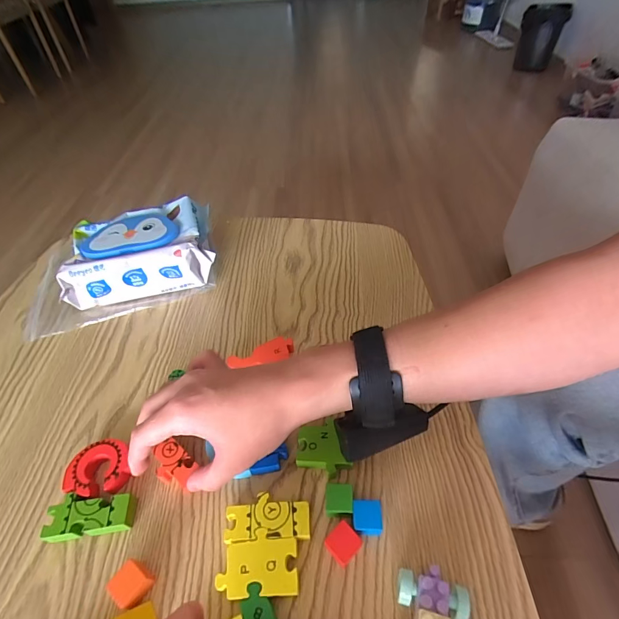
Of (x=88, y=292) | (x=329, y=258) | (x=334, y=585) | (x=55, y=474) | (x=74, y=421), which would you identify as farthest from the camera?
(x=329, y=258)

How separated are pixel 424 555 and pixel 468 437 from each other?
106 mm

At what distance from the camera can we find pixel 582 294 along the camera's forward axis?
230 mm

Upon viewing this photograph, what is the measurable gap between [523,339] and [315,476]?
0.194 metres

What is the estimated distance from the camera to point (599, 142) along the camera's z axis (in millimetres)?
825

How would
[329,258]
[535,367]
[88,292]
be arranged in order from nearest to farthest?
[535,367]
[88,292]
[329,258]

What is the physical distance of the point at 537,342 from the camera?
0.771 feet

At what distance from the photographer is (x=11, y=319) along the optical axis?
0.446 metres

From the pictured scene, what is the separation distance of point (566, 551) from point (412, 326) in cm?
64.4

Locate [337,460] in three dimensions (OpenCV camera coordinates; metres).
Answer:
(0.023, 0.124, 0.304)

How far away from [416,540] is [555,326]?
185 mm

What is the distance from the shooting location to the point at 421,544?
27.6 centimetres

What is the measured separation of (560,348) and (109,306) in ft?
1.484

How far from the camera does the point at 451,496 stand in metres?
0.297

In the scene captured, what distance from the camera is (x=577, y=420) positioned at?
293mm

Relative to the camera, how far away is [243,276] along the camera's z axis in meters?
0.477

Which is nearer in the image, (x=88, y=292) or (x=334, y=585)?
(x=334, y=585)

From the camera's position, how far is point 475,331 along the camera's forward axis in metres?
0.245

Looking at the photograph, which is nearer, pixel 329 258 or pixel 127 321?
pixel 127 321

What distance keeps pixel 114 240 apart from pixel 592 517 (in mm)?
871

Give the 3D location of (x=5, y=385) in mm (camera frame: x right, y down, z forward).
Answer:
(-316, 79, 385)

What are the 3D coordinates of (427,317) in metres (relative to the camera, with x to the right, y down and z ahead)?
(0.086, 0.006, 0.269)

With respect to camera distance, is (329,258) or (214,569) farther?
(329,258)
